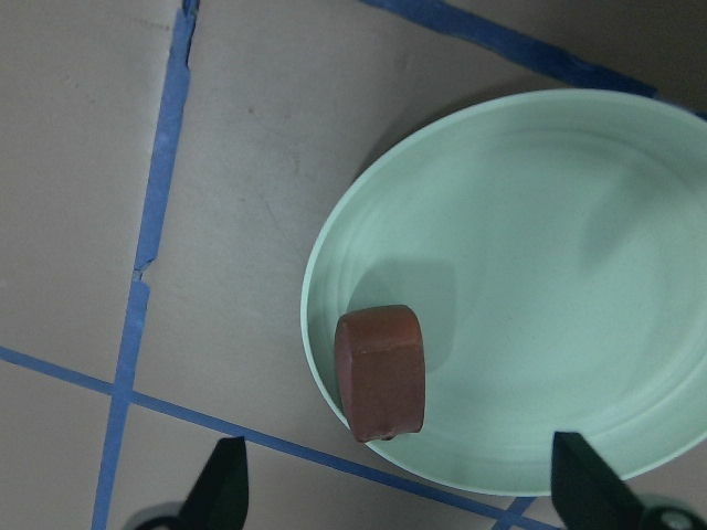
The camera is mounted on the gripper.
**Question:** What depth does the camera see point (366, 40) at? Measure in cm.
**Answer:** 20.3

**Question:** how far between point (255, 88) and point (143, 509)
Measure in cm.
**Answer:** 32.1

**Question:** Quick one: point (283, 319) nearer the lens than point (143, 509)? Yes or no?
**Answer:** yes

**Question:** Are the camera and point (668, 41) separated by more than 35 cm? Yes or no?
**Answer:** no

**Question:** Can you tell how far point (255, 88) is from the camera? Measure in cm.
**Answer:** 21.6

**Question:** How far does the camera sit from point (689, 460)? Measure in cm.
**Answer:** 30.9

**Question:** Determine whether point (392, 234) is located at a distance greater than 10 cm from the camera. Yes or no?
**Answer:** yes

